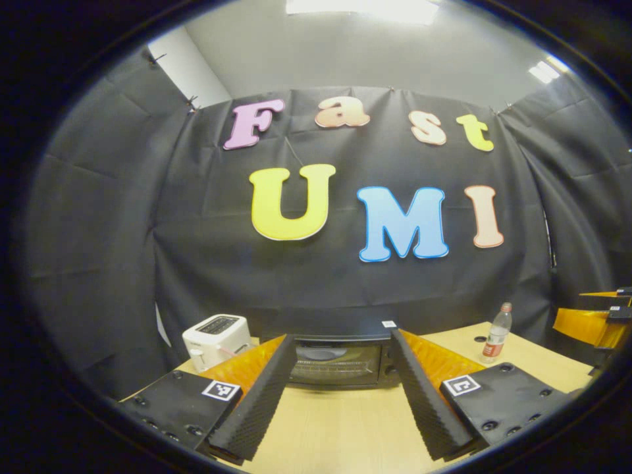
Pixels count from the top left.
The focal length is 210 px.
The black electric oven @ (336, 359) has a depth from the camera of 42.4 cm.
Between the white toaster @ (215, 337) and the black electric oven @ (336, 359), the distance is 31.7 cm.
Seen from the camera, the white toaster @ (215, 337) lies at a depth of 45.2 cm.
In this image, the depth of pixel (317, 205) is roughly 78.9 cm.
Pixel (285, 246) sits 78.7 cm from the camera.
The range from the camera to pixel (377, 285) is 74.5 cm.
